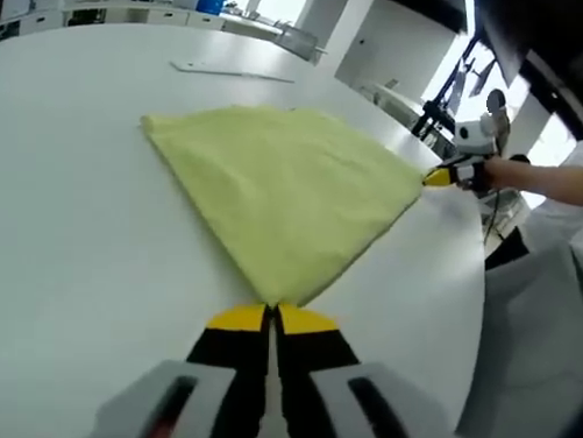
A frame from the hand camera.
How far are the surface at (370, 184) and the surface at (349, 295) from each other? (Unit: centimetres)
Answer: 15.7
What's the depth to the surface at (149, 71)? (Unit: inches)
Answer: 11.1
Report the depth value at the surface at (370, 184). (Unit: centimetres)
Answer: 28.2
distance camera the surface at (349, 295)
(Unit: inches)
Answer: 6.7
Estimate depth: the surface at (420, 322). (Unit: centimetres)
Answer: 18.0
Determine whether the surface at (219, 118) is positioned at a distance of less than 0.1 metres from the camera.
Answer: no
